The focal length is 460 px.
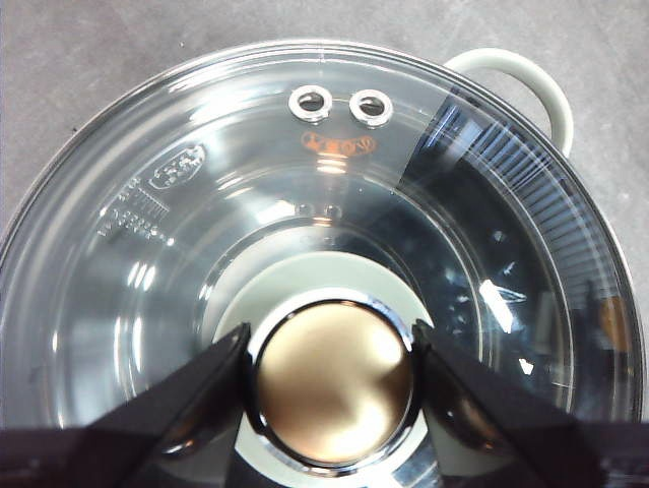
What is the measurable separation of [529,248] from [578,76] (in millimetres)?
230

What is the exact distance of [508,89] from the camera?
0.335 m

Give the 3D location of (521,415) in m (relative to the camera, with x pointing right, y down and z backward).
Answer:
(0.034, 0.030, -0.080)

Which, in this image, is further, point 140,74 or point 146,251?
point 140,74

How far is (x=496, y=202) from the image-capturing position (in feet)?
0.603

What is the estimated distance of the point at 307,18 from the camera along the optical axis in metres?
0.340

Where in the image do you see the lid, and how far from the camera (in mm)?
[201, 202], 183 mm

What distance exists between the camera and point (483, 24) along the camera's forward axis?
0.345m

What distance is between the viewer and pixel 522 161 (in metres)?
0.176

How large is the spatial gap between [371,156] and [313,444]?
0.117m

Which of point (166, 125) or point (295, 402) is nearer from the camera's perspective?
point (295, 402)

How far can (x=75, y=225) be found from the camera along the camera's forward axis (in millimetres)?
157

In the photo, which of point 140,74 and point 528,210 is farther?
point 140,74

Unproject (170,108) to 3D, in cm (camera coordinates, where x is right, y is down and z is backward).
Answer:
(-5.5, -4.8, -16.5)

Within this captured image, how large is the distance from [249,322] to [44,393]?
7.9 cm

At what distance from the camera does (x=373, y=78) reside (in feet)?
0.577

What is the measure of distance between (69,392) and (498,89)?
0.320m

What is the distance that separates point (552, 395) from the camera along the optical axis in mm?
174
